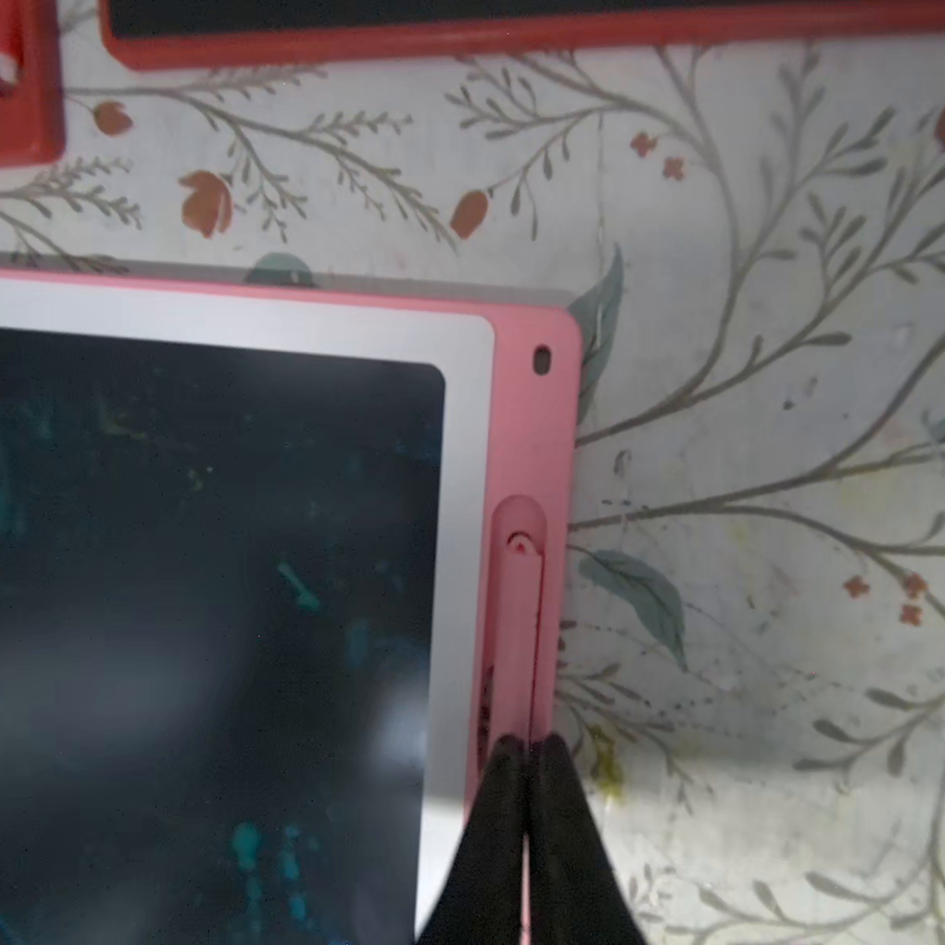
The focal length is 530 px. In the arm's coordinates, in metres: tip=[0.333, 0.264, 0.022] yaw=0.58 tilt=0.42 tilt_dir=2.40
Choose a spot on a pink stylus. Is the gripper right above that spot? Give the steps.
Pink stylus: at (520, 620)
Going straight down, the gripper lands at: (538, 764)
Gap right in the image ~ -0.004 m
Gap up in the image ~ 0.023 m
Image right, in the arm's axes = (cos(yaw), sin(yaw)) = (cos(0.58), sin(0.58)) = (0.836, 0.548)
Image up, in the arm's axes = (-sin(yaw), cos(yaw)) = (-0.548, 0.836)
Move = gap right * image right + gap up * image up = -0.004 * (0.836, 0.548) + 0.023 * (-0.548, 0.836) = (-0.016, 0.017) m
New position = tip + move = (0.333, 0.264) + (-0.016, 0.017) = (0.317, 0.281) m
Distance to move = sqrt((-0.016)**2 + 0.017**2) = 0.023 m
Lined up (within 0.02 m)? 0.023 >= 0.02, so no
